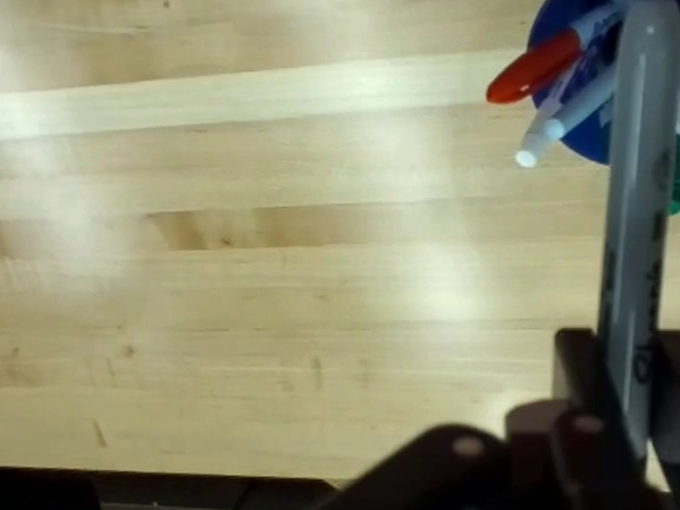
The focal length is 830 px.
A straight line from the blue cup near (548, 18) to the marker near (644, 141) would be 7.1 in long.
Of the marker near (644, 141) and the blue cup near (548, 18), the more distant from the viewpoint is the blue cup.
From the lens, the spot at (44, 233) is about 21.9 in away.
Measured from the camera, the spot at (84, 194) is 20.9 in away.
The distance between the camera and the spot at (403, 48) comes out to 16.6 in.
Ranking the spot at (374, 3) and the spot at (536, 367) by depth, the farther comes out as the spot at (536, 367).
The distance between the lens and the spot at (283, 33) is 17.3 in.
